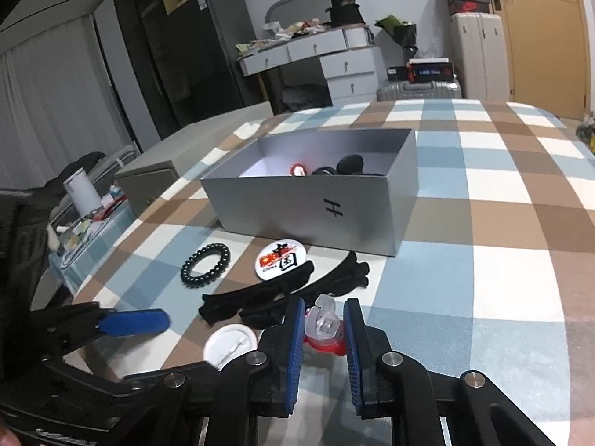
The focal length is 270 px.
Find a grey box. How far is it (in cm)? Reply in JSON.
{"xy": [342, 212], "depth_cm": 18.5}
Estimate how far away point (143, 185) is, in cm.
57.5
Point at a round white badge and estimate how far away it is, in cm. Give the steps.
Location: (281, 256)
Edge pixels: (255, 267), (303, 246)
Size in the image = √((303 − 255)² + (267 − 246)²) = 52 px
Physical size ≈ 4.3 cm
Distance from the camera = focal length × physical size ÷ size in the image = 270 × 4.3 ÷ 52 = 22.3 cm
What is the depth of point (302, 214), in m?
0.203
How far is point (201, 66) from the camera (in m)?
1.684
